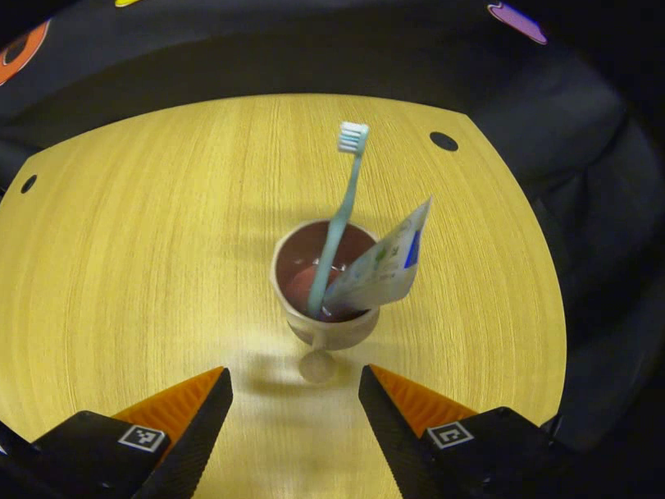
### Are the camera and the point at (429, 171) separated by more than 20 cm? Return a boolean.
true

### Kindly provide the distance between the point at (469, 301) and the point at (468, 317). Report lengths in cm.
approx. 2 cm

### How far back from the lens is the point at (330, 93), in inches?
approx. 16 in

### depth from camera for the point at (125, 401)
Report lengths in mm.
approx. 172 mm

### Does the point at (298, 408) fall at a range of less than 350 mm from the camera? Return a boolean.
true

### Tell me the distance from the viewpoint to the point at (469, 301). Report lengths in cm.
approx. 26 cm

